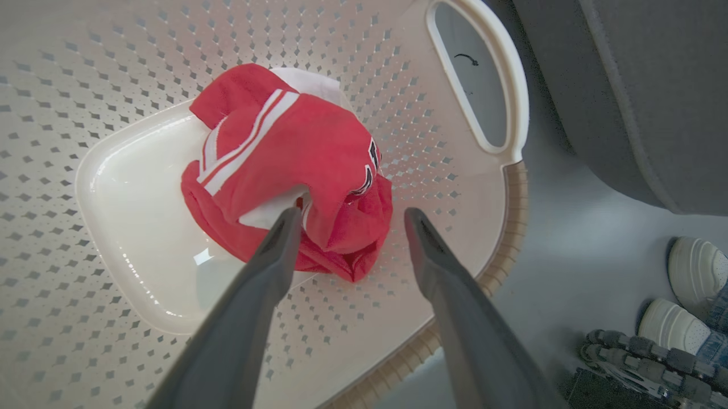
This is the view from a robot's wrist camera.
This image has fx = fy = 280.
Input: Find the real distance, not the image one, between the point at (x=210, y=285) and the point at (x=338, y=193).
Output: 17.5 cm.
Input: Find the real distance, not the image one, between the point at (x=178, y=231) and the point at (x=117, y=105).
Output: 10.6 cm.
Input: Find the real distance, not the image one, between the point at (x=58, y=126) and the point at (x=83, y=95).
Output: 2.9 cm.
